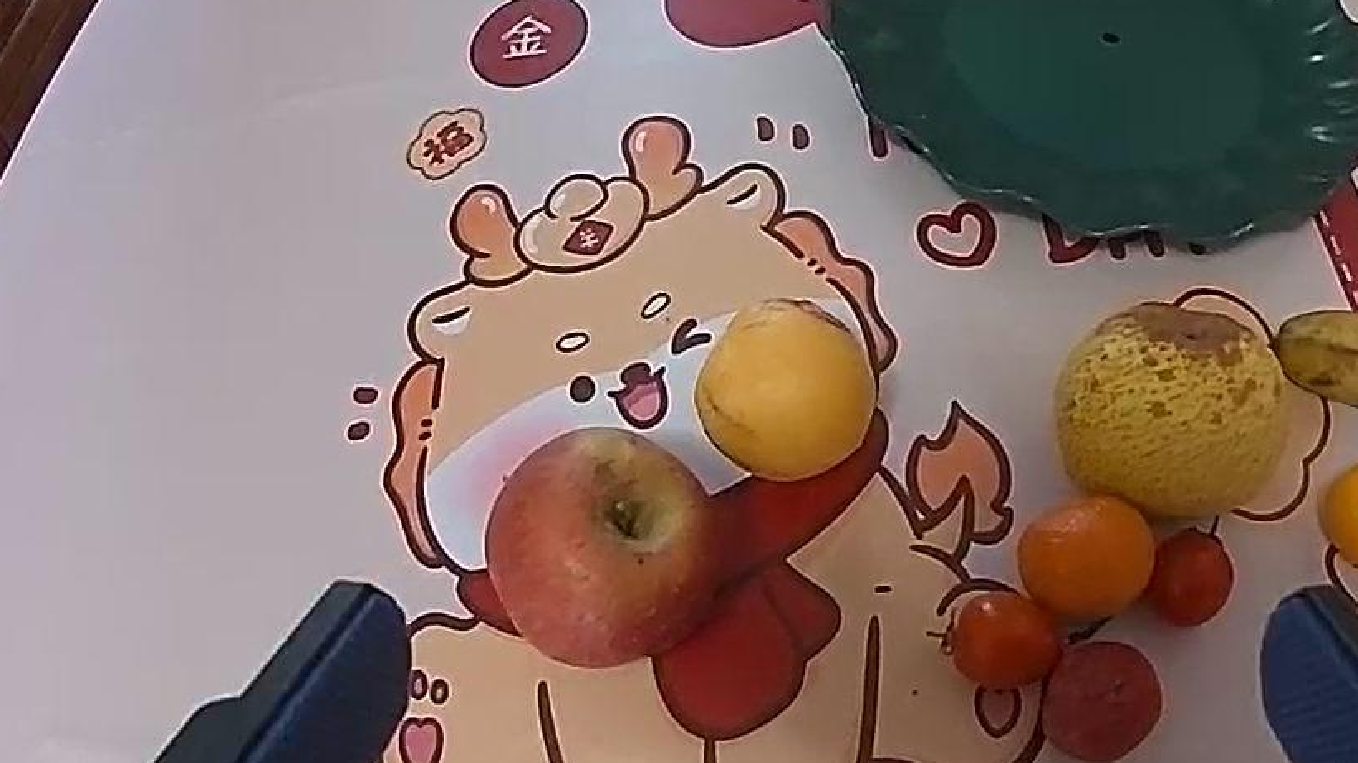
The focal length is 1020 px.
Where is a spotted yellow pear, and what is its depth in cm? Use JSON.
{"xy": [1171, 409], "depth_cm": 26.9}
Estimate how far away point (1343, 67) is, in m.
0.395
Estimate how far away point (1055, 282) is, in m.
0.359
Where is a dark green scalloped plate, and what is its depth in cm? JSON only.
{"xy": [1105, 45], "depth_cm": 41.9}
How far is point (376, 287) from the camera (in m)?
0.363
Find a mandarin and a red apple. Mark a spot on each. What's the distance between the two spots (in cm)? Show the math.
Mandarin: pixel (1085, 556), depth ≈ 26.8 cm
Red apple: pixel (601, 547), depth ≈ 25.0 cm
Gap in the image plane ≈ 12.8 cm
Depth gap = 26.8 − 25.0 = 1.8 cm
Distance = √(gap in the image plane² + depth gap²) = √(12.8² + 1.8²) = 12.9 cm
